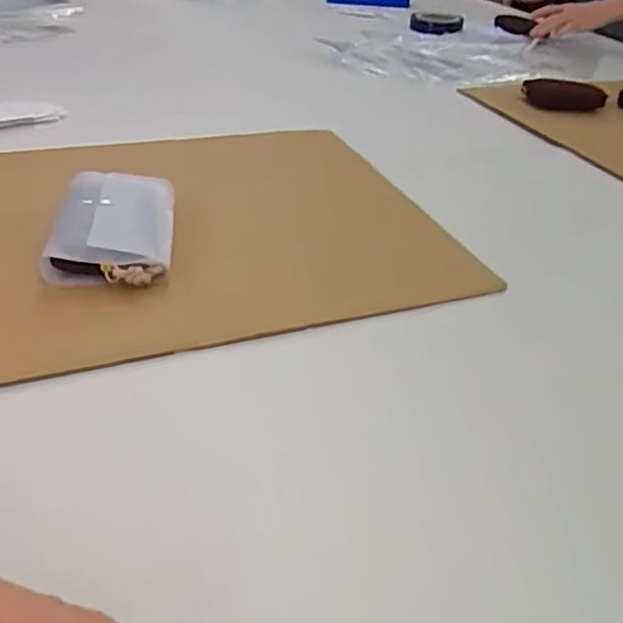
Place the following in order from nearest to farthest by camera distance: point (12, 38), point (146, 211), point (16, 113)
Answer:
point (146, 211)
point (16, 113)
point (12, 38)

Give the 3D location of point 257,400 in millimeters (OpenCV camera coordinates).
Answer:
(-38, 63, 457)

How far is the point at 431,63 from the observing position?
1063 mm

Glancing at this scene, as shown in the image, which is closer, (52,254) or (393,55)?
(52,254)

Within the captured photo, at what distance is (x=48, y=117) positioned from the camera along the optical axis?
30.20 inches

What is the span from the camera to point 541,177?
783 millimetres

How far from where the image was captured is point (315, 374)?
1.542 ft

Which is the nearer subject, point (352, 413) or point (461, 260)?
point (352, 413)

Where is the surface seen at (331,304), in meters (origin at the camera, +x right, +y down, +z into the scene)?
(0.015, -0.005, 0.500)

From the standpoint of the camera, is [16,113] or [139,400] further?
[16,113]

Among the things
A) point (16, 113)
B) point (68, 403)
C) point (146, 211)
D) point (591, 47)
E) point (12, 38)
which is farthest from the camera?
point (591, 47)

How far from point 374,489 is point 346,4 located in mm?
1297

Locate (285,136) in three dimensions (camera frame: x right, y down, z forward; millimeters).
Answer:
(-31, -206, 763)

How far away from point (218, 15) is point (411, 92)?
57.9 centimetres

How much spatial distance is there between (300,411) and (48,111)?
53.5cm

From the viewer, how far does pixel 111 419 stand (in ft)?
1.399

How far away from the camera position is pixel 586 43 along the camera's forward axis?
1244 millimetres

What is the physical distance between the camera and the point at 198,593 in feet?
1.397

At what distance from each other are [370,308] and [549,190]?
0.392m

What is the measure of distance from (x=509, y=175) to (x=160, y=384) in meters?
0.544

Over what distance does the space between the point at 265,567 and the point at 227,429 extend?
0.096 m

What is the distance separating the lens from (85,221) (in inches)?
20.10

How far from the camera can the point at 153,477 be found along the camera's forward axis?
0.432 m
